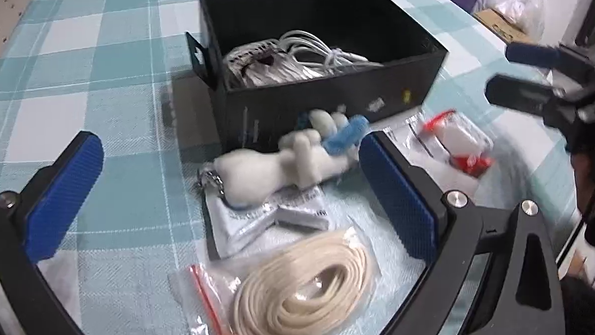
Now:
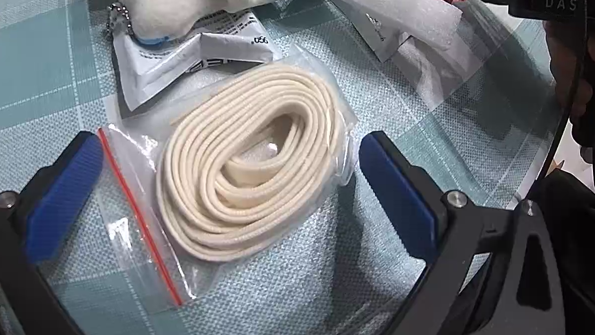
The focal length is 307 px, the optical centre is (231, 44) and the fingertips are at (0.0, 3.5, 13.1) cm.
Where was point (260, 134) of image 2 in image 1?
[312, 281]
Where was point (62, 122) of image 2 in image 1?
[159, 254]
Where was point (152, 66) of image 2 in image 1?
[239, 228]
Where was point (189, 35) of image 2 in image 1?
[267, 201]
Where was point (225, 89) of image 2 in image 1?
[291, 250]
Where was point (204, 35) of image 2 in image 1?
[280, 207]
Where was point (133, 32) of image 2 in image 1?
[224, 197]
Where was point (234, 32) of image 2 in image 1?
[301, 202]
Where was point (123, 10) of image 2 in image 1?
[217, 179]
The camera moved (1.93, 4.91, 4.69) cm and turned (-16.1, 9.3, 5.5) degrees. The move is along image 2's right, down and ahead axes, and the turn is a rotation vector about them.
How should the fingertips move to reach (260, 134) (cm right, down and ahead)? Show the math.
Match in image 1: (312, 281)
Lens distortion: too large to triangulate
Depth by eye ~ 11.6 cm
Right of the camera = (x - centre x) * depth / focal length = (260 - 231) * 11.6 / 307 = 1.1 cm
Down from the camera = (y - centre y) * depth / focal length = (134 - 44) * 11.6 / 307 = 3.4 cm
From the fingertips = (right, down, depth) - fingertips = (1.1, 3.4, 11.6) - (0.0, 3.5, 13.1) = (1.1, -0.1, -1.5) cm
Would closing now pinch that exact spot? yes
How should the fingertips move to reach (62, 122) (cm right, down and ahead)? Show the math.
Match in image 1: (159, 254)
Lens distortion: too large to triangulate
Depth by eye ~ 12.2 cm
Right of the camera ~ -7.8 cm
Down from the camera ~ 3.6 cm
From the fingertips = (right, down, depth) - fingertips = (-7.8, 3.6, 12.2) - (0.0, 3.5, 13.1) = (-7.8, 0.1, -0.9) cm
Would closing now pinch that exact spot? no
